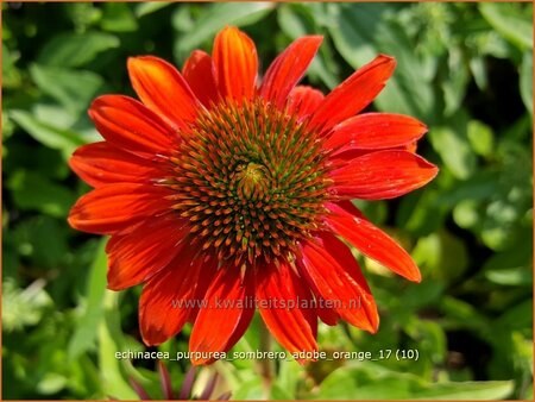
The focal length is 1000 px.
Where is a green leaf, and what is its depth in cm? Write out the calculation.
Position in the image: (90, 306)
Opposite edges: (74, 359), (106, 239)
Size in the image = sqrt((106 - 74)^2 + (359 - 239)^2) = 124 px
Actual size ≈ 3.8 cm
Depth = focal length * actual size / size in the image = 1000 * 3.8 / 124 = 30.6 cm
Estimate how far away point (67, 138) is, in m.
0.316
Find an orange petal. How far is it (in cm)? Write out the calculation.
Position in the image: (382, 175)
Opposite edges: (334, 182), (436, 168)
Size in the image = sqrt((436 - 334)^2 + (182 - 168)^2) = 103 px
Actual size ≈ 2.5 cm
Depth = focal length * actual size / size in the image = 1000 * 2.5 / 103 = 24.3 cm
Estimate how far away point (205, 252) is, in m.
0.246
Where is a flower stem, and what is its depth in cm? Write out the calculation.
Position in the image: (266, 362)
Opposite edges: (264, 324), (268, 395)
Size in the image = sqrt((268 - 264)^2 + (395 - 324)^2) = 71 px
Actual size ≈ 2.0 cm
Depth = focal length * actual size / size in the image = 1000 * 2.0 / 71 = 28.2 cm
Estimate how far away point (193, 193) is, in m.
0.244
